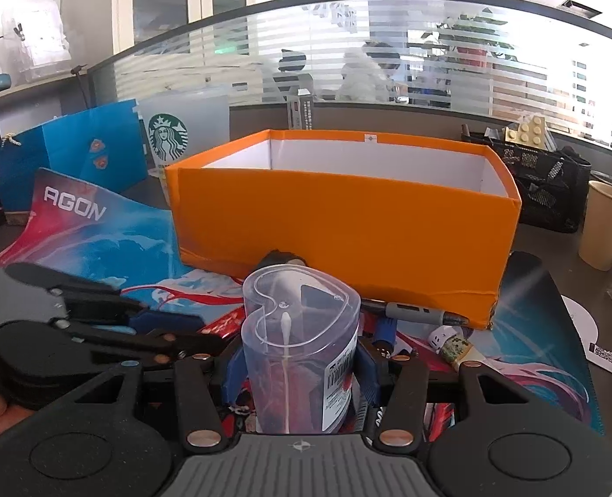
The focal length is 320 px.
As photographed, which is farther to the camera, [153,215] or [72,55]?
[72,55]

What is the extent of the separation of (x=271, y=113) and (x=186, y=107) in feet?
0.817

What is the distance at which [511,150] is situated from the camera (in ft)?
1.208

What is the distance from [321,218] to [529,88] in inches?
18.07

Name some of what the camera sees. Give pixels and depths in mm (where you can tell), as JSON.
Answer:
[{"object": "clear heart-shaped container", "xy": [300, 347]}, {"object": "mesh organiser", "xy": [543, 180]}, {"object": "open orange box", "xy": [342, 220], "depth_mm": 221}, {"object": "paper cup", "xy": [606, 224]}, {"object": "grey pen", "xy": [420, 314], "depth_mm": 208}, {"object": "blue bag", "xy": [75, 150], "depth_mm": 468}]

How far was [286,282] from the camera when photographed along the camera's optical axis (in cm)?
12.9

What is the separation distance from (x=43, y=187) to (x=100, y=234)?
0.176m

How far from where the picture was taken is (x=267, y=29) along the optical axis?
1.766 feet

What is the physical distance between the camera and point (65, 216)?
45.3cm

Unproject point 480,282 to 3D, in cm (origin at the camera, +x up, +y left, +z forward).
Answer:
(-2.2, -11.9, 20.0)

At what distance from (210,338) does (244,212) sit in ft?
0.343

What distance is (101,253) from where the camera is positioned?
35.7 cm

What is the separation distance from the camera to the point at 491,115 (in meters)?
0.443

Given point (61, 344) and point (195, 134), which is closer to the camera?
point (61, 344)

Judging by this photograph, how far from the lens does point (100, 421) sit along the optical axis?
51 mm

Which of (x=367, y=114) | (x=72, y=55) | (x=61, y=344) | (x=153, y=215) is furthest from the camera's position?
(x=72, y=55)

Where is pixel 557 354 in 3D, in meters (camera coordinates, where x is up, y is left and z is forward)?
(-0.076, -0.192, 0.183)

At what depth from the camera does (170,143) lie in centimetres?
42.2
